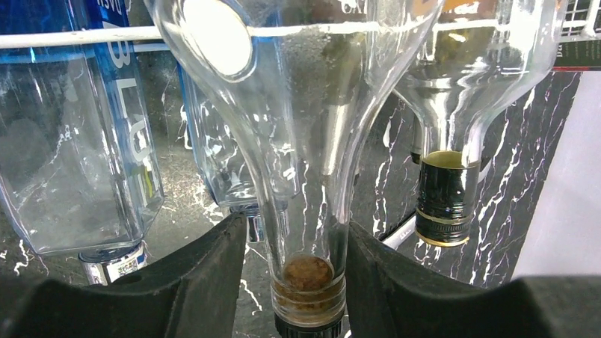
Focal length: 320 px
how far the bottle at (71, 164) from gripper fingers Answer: approximately 10.3cm
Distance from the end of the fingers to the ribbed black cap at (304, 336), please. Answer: approximately 5.2cm
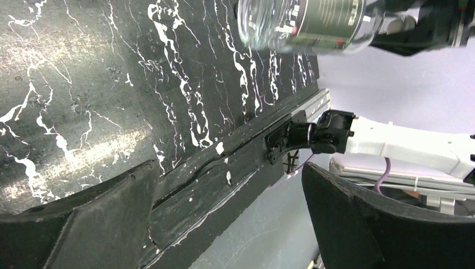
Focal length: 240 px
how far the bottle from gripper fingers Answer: approximately 16.9cm
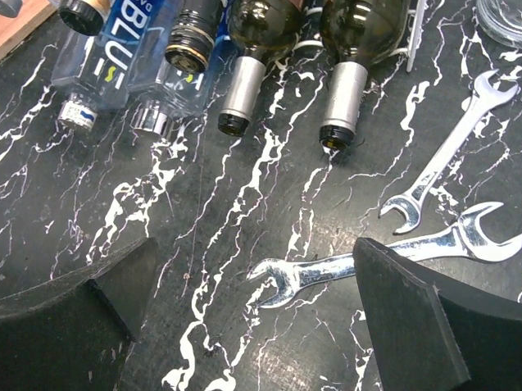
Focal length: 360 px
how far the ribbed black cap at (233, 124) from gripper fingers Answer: approximately 19.2cm
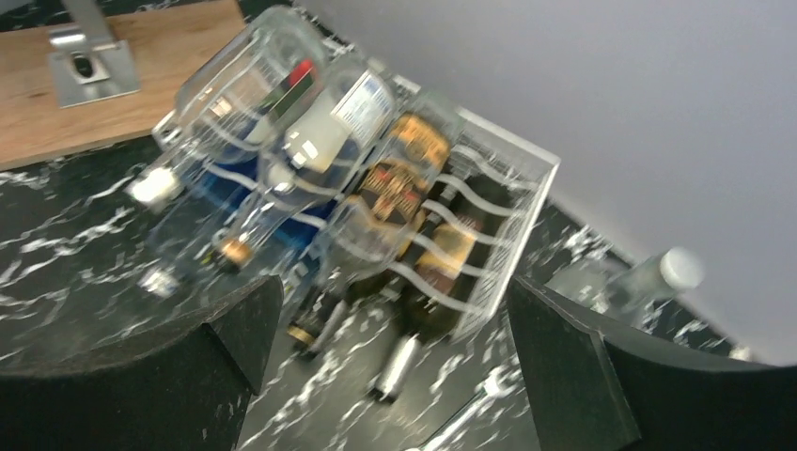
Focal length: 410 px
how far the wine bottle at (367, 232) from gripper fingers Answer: approximately 21.1cm
